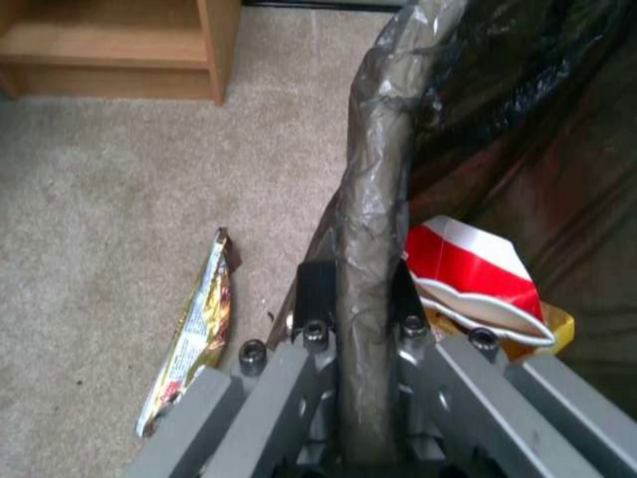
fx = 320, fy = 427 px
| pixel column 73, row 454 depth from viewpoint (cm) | 35.3 |
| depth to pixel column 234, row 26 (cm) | 72.9 |
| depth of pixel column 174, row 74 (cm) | 61.9 |
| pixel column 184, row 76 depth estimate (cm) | 62.1 |
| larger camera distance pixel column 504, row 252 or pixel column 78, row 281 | pixel column 78, row 281 |
